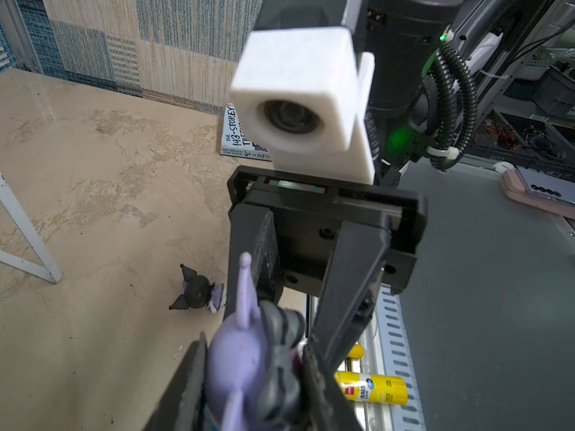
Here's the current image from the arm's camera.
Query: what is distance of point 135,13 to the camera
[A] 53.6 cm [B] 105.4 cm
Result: A
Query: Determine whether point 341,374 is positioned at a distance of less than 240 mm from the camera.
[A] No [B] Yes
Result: A
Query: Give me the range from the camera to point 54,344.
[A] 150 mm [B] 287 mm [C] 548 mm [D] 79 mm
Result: B
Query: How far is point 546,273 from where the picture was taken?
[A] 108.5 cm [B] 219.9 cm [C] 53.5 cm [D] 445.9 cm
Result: C
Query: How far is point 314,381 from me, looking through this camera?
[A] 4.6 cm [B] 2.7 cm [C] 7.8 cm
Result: C
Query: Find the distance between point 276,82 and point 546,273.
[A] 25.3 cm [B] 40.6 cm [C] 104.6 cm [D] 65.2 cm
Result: D
